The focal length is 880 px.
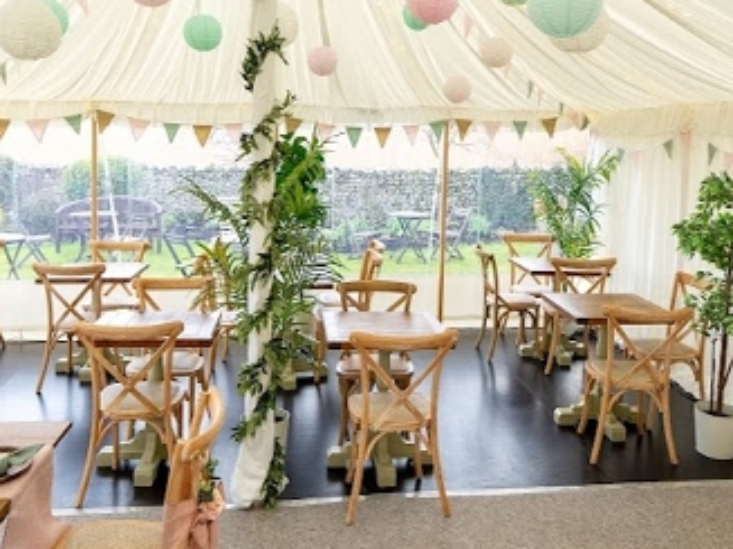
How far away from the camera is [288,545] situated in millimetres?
4100

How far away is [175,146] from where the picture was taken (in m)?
9.58

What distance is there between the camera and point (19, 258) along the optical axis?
9401 mm

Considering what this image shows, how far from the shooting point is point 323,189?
1003 centimetres

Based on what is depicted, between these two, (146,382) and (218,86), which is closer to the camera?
(146,382)

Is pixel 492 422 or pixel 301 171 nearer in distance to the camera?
pixel 301 171

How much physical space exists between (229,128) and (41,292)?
2535 millimetres

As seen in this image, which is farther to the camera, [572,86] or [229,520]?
[572,86]

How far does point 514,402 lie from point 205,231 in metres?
5.01

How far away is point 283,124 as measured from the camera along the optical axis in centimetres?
465

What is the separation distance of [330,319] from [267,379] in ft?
2.87

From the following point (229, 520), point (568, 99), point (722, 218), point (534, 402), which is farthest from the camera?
point (568, 99)

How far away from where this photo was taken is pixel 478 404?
21.4 ft

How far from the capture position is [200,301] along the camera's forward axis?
624 centimetres

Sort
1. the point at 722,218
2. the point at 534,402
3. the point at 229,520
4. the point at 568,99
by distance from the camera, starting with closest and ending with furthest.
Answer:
the point at 229,520, the point at 722,218, the point at 534,402, the point at 568,99

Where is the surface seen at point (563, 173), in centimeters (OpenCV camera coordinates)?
(215, -107, 951)

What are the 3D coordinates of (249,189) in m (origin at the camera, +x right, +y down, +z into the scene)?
(-0.58, -0.42, 4.55)

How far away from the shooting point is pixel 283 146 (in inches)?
177

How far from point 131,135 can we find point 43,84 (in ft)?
3.69

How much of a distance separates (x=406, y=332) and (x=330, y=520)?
3.64ft

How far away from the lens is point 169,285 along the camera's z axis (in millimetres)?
5925

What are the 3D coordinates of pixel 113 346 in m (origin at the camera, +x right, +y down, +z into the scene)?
(-1.29, 0.38, 4.56)

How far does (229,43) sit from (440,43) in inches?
72.2
